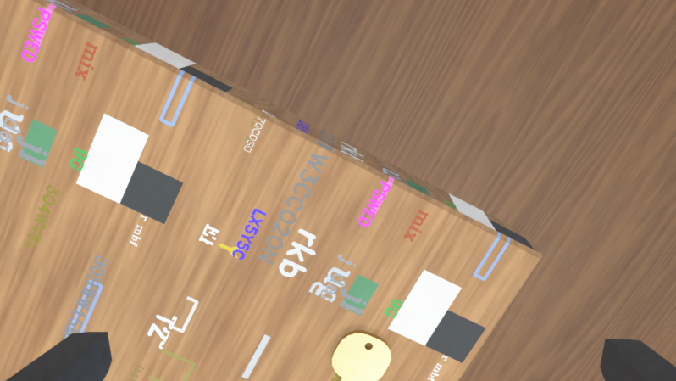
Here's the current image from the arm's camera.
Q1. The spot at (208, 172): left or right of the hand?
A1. Left.

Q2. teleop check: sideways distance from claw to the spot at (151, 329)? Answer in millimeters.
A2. Left: 98 mm.

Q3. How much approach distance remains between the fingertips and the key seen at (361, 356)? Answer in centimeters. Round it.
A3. 13 cm.

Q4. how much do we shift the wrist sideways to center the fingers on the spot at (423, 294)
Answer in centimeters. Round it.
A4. Right: 3 cm.

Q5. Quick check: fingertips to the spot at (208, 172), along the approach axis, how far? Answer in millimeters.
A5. 141 mm.

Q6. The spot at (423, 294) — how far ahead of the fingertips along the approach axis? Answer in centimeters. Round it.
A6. 14 cm.

